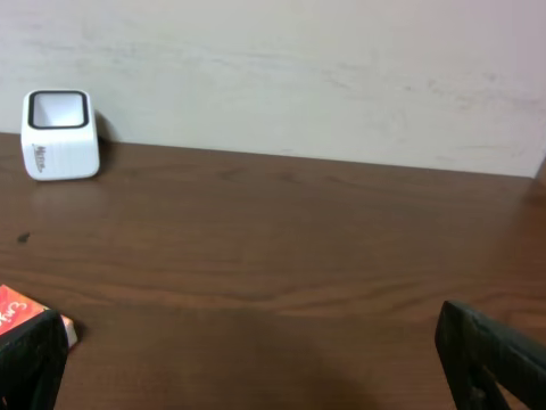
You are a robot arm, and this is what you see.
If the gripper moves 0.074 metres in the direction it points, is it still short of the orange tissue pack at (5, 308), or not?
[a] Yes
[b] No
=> a
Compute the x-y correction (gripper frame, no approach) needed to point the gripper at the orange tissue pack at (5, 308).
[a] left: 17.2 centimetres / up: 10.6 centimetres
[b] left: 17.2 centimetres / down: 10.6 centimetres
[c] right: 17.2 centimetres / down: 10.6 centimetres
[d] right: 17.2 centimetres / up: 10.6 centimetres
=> b
